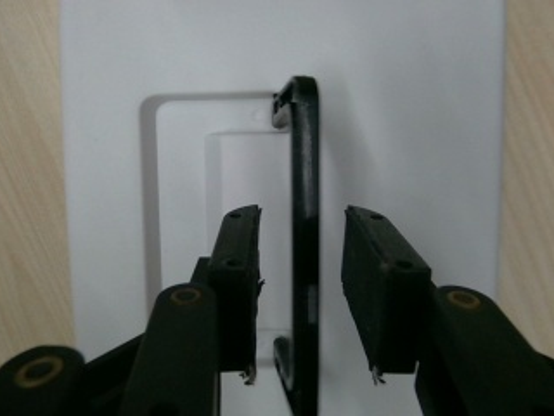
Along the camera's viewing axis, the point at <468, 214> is 6.7 inches out.
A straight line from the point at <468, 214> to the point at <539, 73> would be 2.8 inches long.
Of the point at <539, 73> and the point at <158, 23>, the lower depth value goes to the point at <158, 23>.
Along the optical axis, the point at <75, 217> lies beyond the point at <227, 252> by 3.0 inches.
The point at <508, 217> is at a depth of 7.0 inches.
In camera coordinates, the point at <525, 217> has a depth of 7.1 inches.
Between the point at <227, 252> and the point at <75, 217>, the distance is 4.2 inches.
